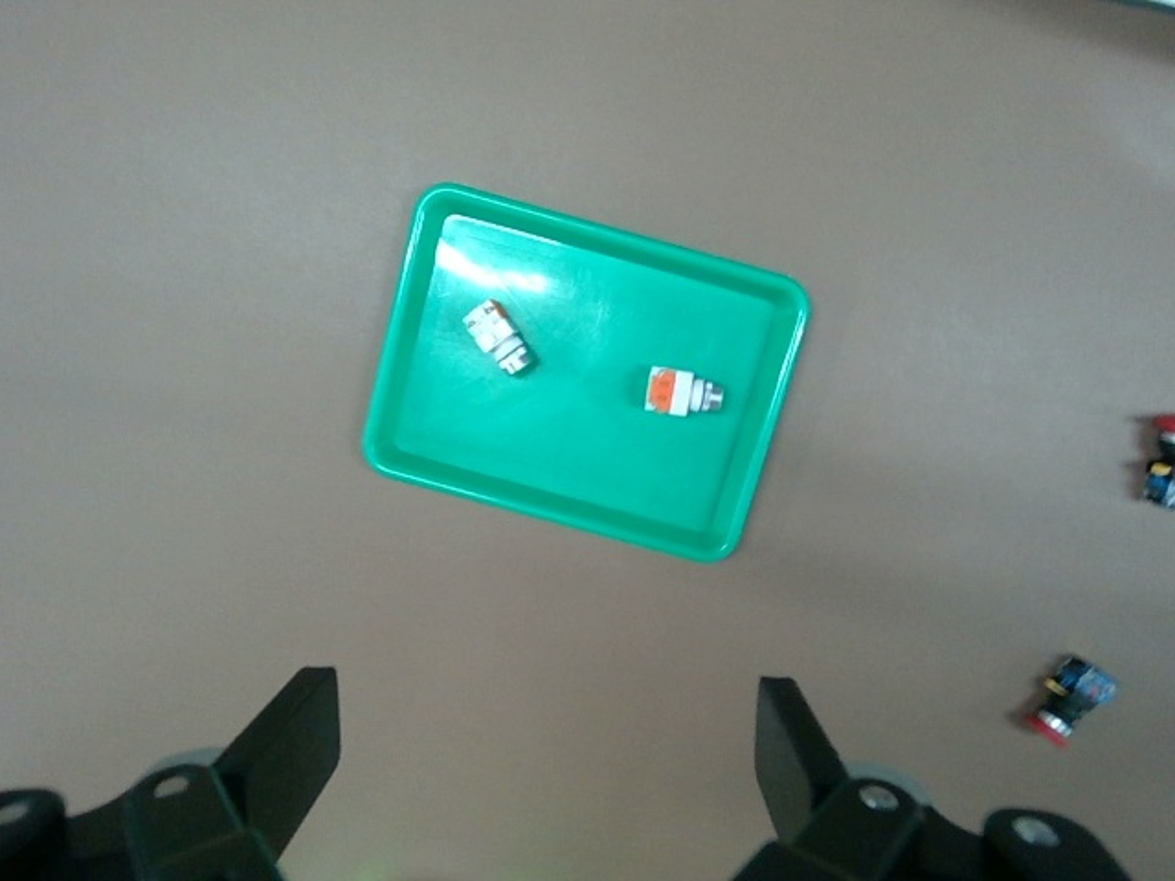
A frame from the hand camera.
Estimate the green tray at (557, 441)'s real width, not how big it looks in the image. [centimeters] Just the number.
33.7

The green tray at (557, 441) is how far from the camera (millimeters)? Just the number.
634

